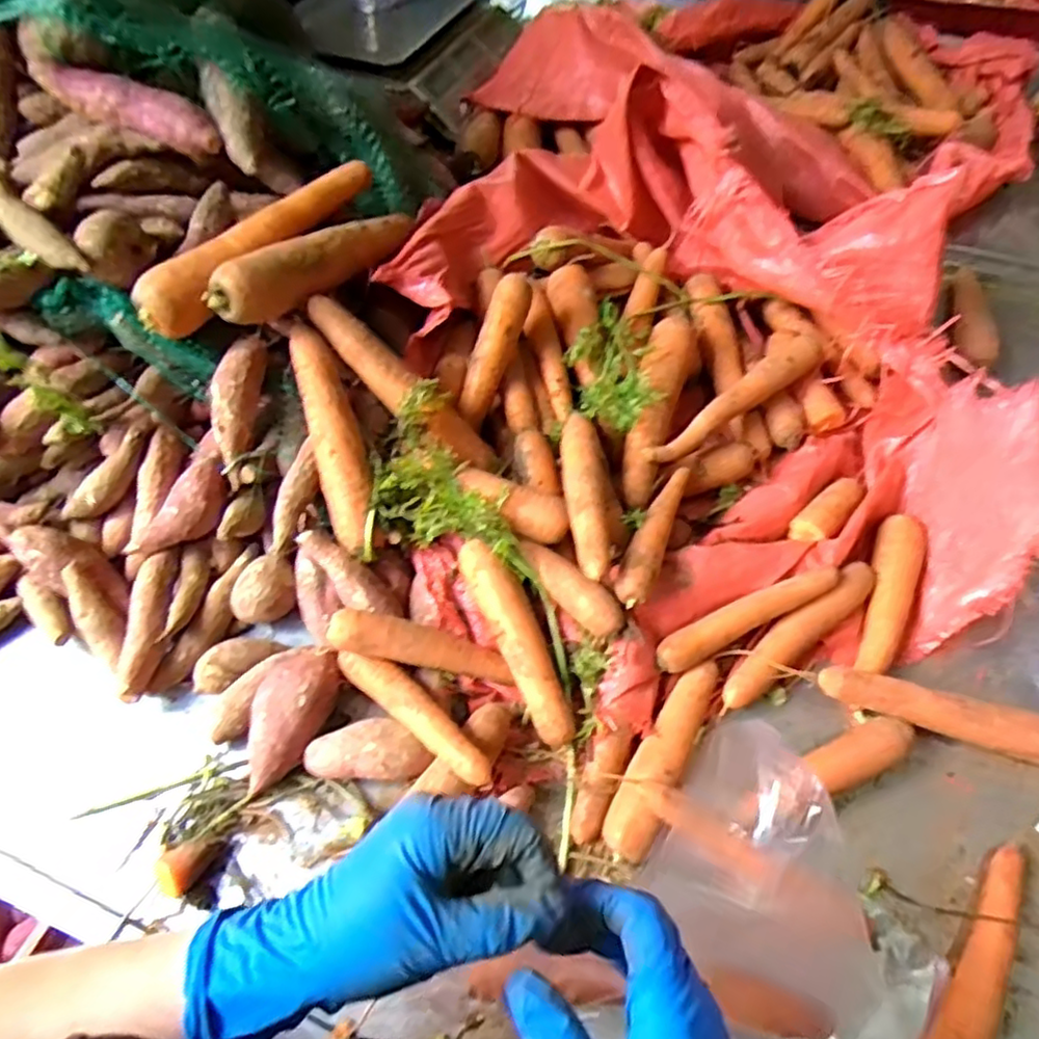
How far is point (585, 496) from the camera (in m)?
0.553
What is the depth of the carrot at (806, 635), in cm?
55.7
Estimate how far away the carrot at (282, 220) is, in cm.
59.9
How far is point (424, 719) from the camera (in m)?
0.491
